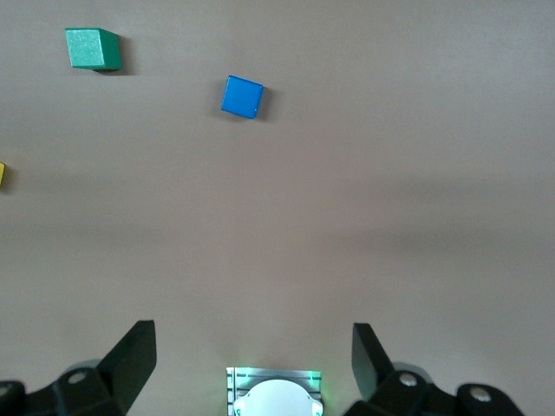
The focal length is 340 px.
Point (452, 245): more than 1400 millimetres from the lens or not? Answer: no
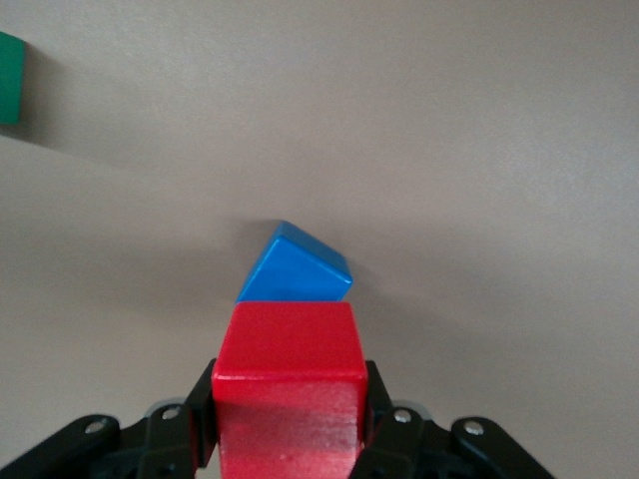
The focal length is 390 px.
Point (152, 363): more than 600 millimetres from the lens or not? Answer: no
